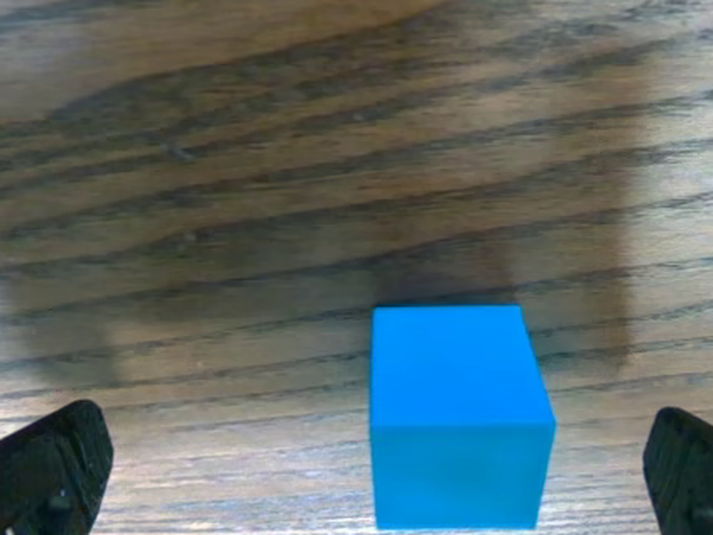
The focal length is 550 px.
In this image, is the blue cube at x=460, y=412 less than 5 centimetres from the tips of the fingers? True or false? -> True
